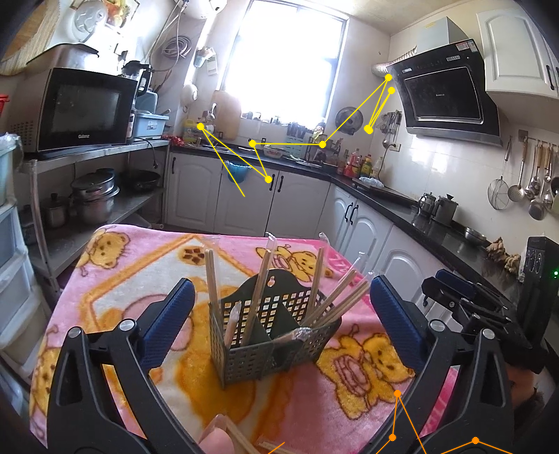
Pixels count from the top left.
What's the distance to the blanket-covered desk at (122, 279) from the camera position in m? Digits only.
0.365
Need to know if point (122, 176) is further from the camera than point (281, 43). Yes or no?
No
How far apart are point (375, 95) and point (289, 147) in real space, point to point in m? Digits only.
1.155
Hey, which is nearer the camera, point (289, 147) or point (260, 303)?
point (260, 303)
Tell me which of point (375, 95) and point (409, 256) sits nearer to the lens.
point (409, 256)
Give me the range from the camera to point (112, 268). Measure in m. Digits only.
0.378
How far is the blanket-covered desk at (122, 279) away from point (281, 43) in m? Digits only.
2.443
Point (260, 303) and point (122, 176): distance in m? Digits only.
1.405
